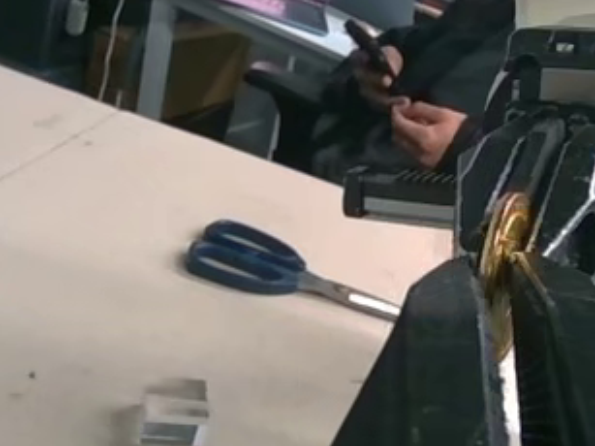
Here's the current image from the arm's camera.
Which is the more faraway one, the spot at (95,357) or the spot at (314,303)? The spot at (314,303), by depth.
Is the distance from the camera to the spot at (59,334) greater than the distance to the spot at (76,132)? No.
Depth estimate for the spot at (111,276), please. Close to 0.494 m.
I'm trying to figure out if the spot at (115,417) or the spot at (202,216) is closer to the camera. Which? Looks like the spot at (115,417).
